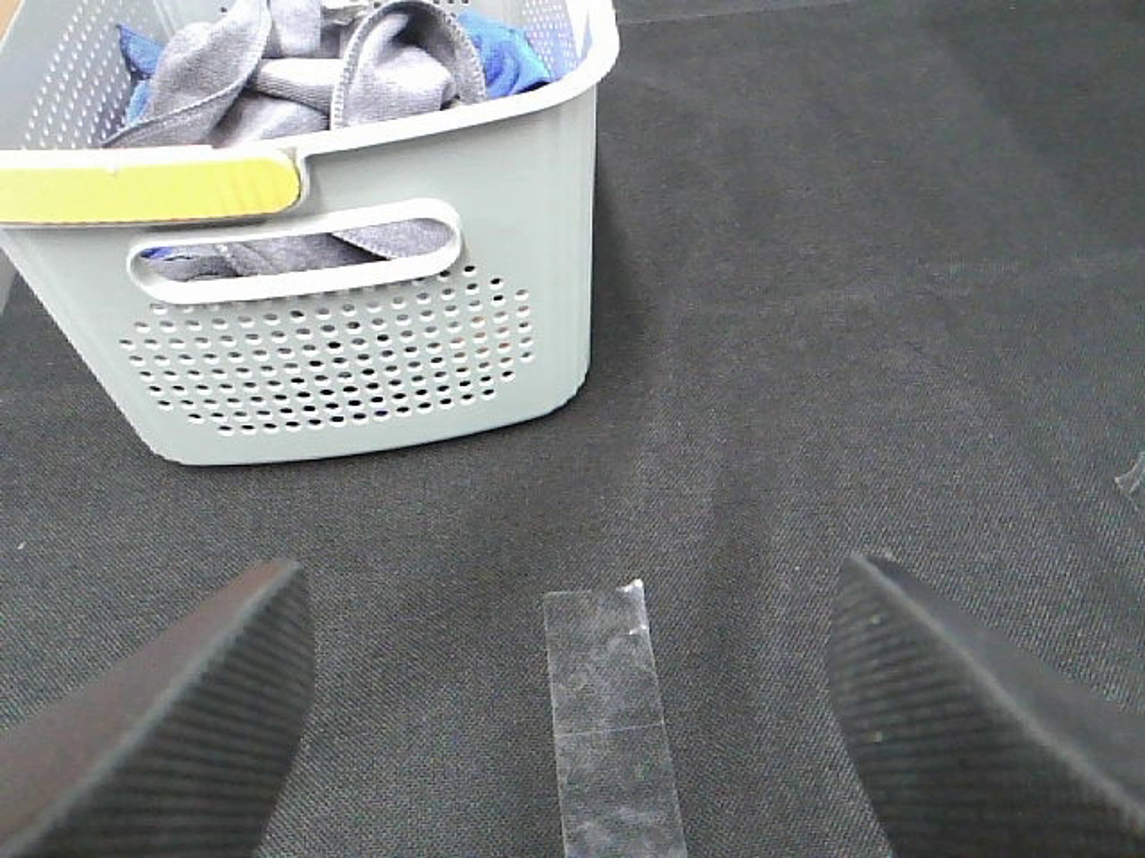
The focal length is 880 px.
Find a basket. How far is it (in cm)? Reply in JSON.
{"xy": [451, 340], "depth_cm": 38.5}
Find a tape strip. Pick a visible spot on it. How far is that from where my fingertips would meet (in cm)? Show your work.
Where the fingertips would meet: at (568, 621), depth ≈ 12.1 cm
Tape strip: at (610, 731), depth ≈ 35.1 cm
Forward = object depth − fingertip depth = 35.1 − 12.1 = 23.0 cm
Right of the fingertips ≈ 1.7 cm
Down from the fingertips ≈ 10.4 cm
Distance = √(forward² + right² + down²) = √(23.0² + 1.7² + 10.4²) = 25.3 cm
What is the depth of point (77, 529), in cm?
41.8
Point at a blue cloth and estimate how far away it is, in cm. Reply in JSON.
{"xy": [514, 70], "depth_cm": 53.7}
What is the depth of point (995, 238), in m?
0.531
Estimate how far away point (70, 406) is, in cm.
46.7
